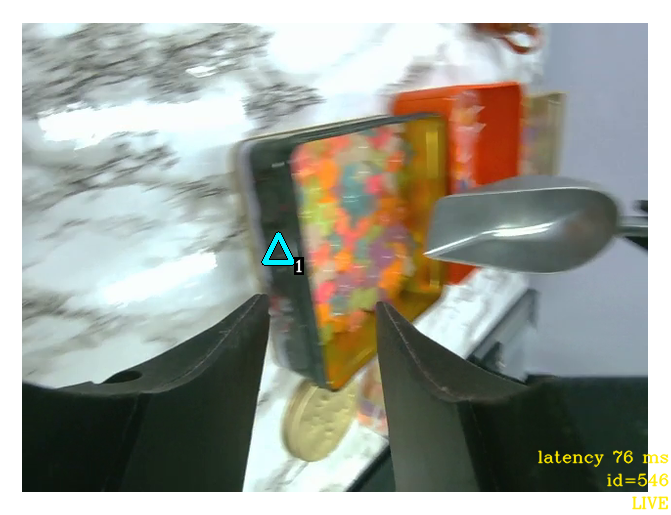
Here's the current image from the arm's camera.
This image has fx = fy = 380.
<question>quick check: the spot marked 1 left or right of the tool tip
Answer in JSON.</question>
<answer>{"estimate": "left"}</answer>
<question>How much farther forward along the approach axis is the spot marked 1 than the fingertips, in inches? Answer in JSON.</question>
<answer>{"estimate_in": 2.9}</answer>
